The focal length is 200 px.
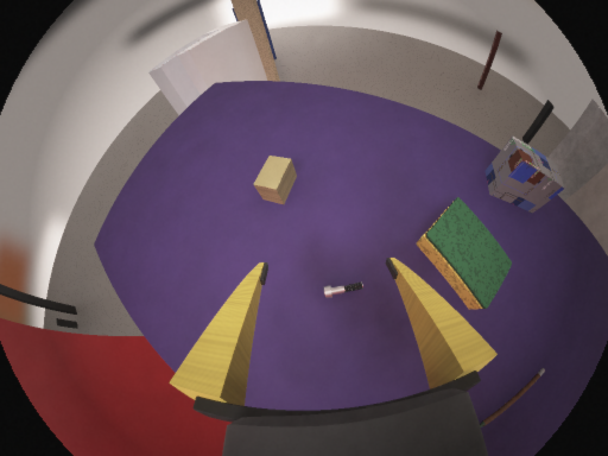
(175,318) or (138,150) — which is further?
(138,150)

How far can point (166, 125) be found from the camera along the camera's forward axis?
6.133 feet

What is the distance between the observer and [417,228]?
202 mm

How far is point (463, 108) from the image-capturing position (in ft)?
4.19

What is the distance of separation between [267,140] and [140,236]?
26.8 cm

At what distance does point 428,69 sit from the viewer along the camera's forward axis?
1597 millimetres

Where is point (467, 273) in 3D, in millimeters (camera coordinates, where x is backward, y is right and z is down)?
(-144, 155, 43)

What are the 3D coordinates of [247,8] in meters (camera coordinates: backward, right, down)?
(-0.597, -0.309, -1.201)

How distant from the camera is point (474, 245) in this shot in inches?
5.98

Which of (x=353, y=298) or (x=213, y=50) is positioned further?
(x=213, y=50)

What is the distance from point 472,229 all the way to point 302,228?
188mm

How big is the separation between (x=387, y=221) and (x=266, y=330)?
175 mm

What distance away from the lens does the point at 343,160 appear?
250mm

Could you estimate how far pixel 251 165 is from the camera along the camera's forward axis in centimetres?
27.1

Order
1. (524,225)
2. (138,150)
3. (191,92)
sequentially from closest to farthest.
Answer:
1. (524,225)
2. (191,92)
3. (138,150)

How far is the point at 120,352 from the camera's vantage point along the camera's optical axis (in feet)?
1.14

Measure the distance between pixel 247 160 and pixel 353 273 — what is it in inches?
8.34
